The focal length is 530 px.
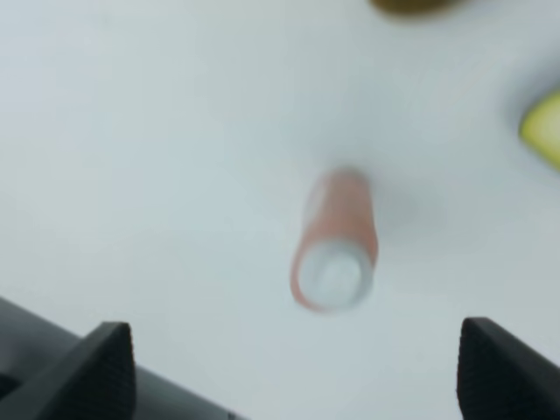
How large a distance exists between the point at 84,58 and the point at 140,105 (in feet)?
0.122

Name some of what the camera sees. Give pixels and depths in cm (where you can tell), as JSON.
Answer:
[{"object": "halved avocado", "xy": [546, 128], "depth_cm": 25.4}, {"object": "upright pink bottle", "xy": [336, 241], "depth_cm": 19.4}, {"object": "brown kiwi", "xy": [412, 4]}]

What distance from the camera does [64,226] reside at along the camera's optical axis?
307mm

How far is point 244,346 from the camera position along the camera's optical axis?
32.2 centimetres

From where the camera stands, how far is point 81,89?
28.6cm

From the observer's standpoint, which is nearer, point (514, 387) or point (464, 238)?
point (514, 387)

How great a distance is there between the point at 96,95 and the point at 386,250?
18.1 centimetres

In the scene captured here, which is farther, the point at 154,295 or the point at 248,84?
the point at 154,295

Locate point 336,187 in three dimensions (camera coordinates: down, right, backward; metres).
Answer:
(-0.014, 0.031, -0.278)

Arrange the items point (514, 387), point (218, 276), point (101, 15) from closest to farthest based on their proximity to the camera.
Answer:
point (514, 387) < point (101, 15) < point (218, 276)

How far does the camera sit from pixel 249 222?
301 millimetres

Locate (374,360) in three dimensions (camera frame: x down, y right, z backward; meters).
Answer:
(0.088, 0.058, -0.320)

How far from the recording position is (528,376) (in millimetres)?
90

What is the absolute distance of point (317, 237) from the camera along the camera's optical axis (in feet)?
0.660

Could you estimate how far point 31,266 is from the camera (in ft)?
1.035

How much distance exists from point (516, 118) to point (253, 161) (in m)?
0.140

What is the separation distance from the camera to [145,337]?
32.4 centimetres
